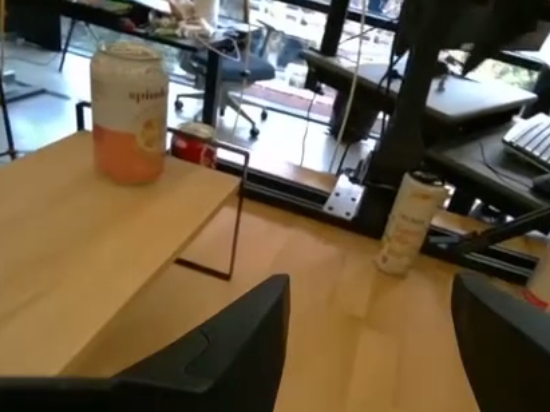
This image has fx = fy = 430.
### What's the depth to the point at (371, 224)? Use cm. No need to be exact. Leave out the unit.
69

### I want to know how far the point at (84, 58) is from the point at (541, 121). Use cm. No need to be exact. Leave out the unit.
357

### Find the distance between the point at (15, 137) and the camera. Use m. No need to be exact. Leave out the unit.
2.55

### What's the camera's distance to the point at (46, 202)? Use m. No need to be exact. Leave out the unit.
0.39

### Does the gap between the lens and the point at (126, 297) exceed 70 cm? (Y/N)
N.

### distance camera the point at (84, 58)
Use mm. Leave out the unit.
3729

